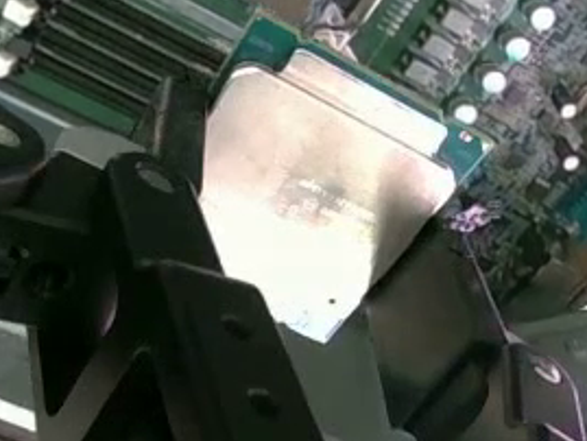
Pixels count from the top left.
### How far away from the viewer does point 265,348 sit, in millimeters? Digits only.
85

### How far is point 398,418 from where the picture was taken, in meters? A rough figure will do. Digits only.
0.13

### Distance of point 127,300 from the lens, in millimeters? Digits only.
91

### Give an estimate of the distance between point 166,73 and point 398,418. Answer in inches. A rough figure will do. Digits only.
8

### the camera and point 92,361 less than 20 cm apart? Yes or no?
Yes

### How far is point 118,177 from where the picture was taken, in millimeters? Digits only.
106

